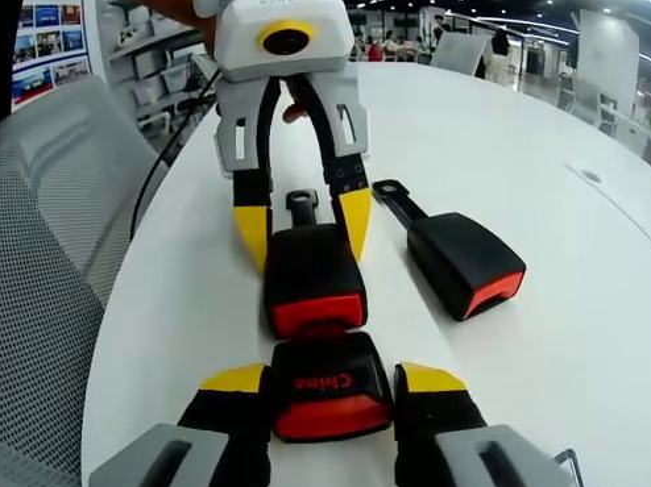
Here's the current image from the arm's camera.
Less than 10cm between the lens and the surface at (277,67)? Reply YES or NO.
NO
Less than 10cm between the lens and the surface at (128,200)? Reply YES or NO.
NO
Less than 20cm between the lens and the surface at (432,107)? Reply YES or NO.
NO
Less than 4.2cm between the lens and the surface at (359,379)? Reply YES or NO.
NO
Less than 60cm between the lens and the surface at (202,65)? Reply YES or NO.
NO
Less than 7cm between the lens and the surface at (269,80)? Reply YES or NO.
NO
